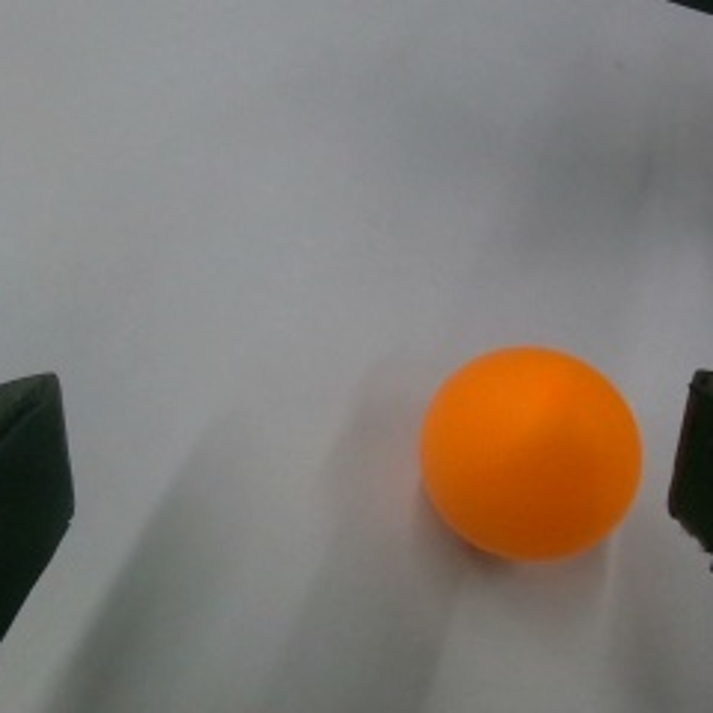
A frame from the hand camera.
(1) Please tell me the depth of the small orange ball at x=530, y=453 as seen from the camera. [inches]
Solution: 4.3
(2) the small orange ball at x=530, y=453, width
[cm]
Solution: 3.8
